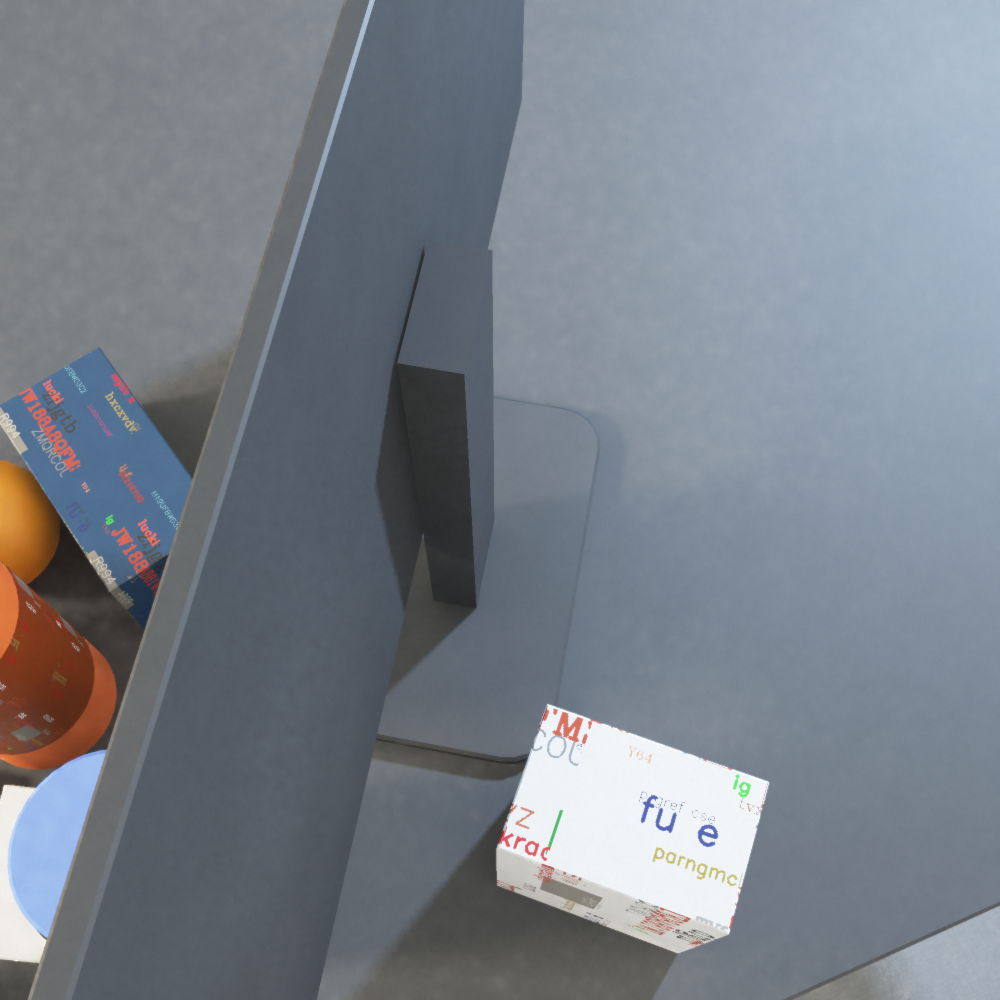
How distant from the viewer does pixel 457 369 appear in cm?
43.6

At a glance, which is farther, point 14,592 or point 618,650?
point 618,650

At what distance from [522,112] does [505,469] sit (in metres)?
0.281

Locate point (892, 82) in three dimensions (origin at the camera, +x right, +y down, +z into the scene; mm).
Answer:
(278, -296, 850)

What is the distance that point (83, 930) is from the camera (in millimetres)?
225

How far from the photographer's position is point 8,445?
0.735 metres

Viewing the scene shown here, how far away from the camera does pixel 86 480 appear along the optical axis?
64.7 centimetres

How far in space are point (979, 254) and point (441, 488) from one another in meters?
0.457

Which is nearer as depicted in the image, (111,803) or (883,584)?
(111,803)

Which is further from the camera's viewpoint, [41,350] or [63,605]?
[41,350]

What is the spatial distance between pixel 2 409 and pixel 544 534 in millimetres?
312

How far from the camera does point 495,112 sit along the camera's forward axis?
0.603 m

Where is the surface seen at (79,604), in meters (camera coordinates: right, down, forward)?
(-0.244, 0.061, 0.694)

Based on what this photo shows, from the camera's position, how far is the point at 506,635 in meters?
0.677

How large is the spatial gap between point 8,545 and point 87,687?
91 millimetres

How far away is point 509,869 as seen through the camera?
0.548 metres

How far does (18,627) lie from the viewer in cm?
53.5
